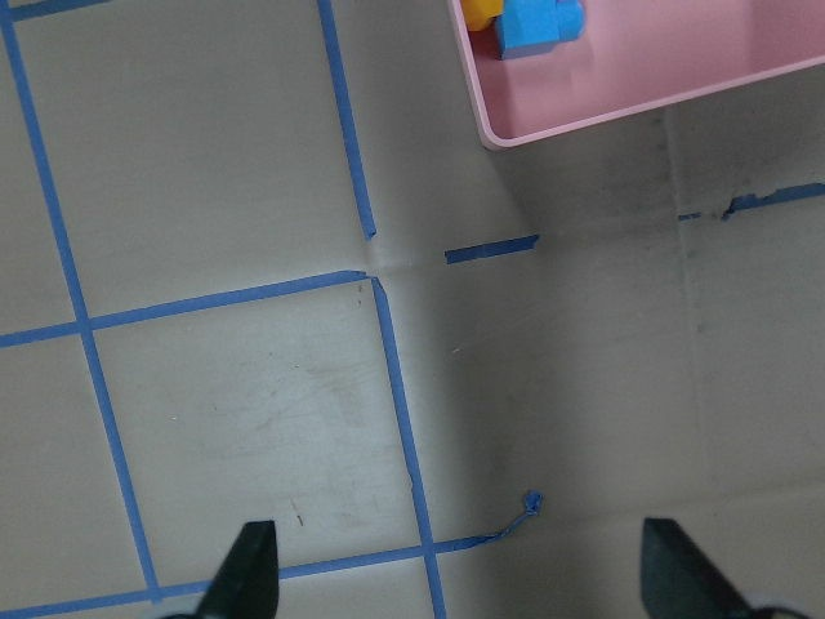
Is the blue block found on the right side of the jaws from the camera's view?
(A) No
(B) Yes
(B)
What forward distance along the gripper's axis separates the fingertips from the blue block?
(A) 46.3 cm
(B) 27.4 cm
(B)
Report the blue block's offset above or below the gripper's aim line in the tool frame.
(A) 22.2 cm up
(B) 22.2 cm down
(A)
